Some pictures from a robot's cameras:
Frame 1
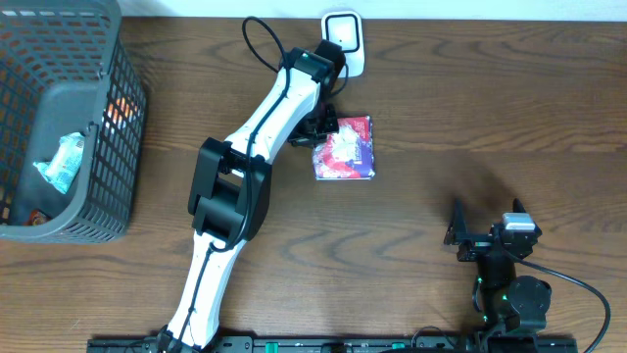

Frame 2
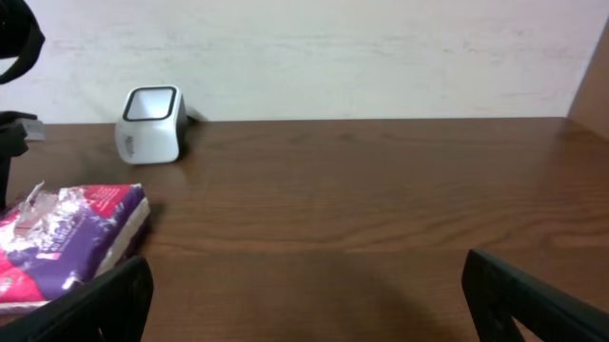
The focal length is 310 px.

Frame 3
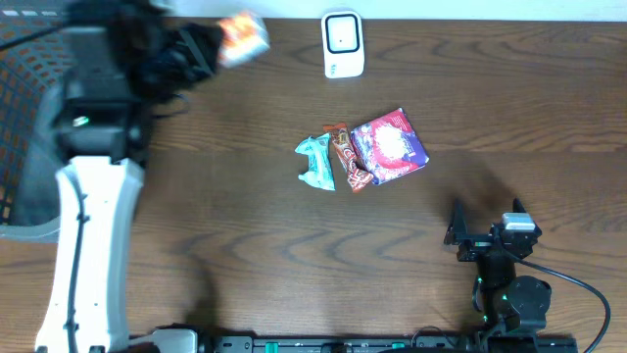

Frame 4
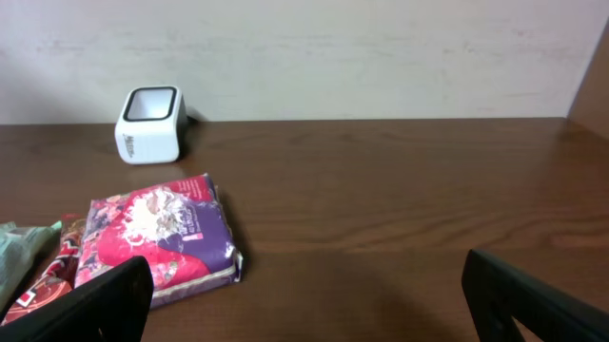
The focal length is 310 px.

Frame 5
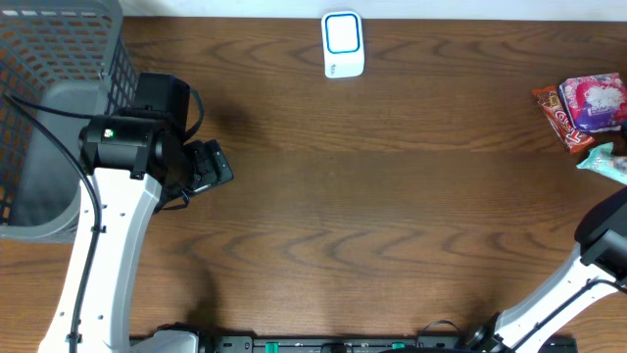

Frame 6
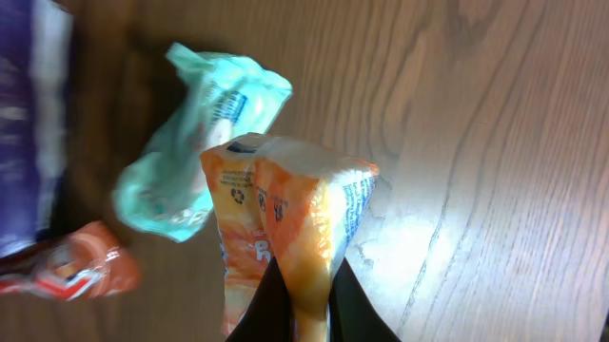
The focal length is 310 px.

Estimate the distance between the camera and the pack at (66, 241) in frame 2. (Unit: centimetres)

about 25.3 centimetres

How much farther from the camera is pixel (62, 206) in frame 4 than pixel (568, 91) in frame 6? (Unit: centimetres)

12.3 centimetres

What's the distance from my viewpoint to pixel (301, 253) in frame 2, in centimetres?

about 31.7 centimetres

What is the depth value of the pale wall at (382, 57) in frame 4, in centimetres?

about 55.6 centimetres

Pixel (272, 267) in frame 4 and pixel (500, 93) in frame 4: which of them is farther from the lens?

pixel (500, 93) in frame 4

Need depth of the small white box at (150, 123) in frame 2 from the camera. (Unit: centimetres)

about 45.0 centimetres

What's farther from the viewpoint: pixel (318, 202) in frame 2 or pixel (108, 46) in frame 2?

pixel (108, 46) in frame 2

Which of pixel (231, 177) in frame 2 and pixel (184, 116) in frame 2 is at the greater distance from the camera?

pixel (184, 116) in frame 2

